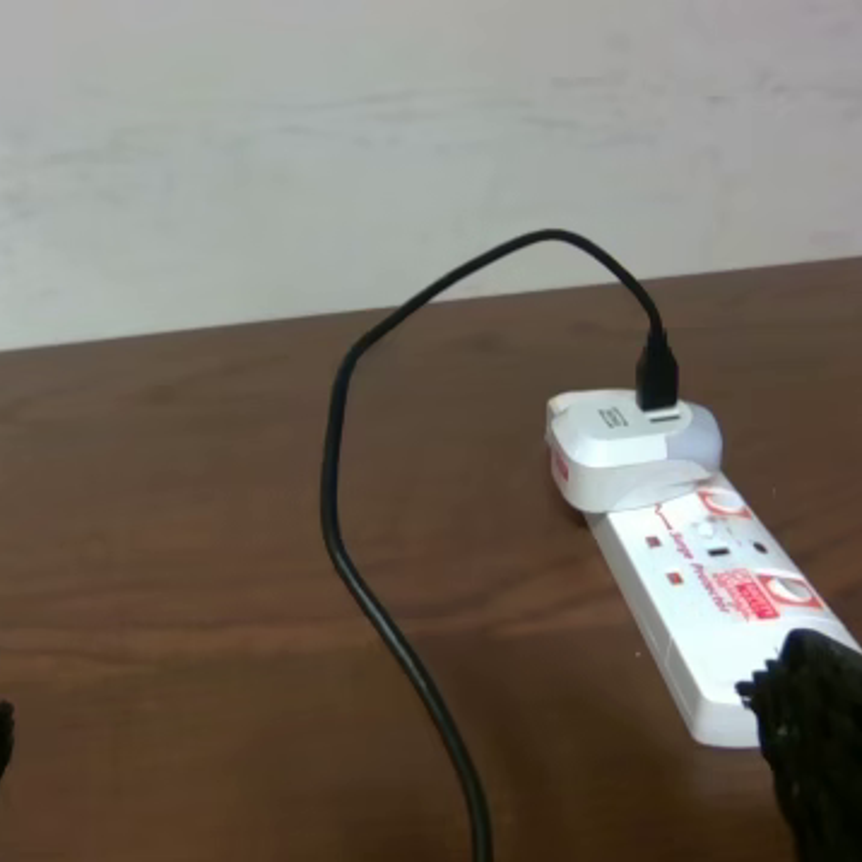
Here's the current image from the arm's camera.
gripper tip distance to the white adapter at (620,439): 25.8 centimetres.
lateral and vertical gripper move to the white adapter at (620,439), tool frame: 10.8 centimetres to the right and 6.8 centimetres down.
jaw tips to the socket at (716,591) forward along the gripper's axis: 16.8 centimetres.
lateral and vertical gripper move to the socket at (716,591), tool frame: 13.2 centimetres to the right and 10.4 centimetres down.
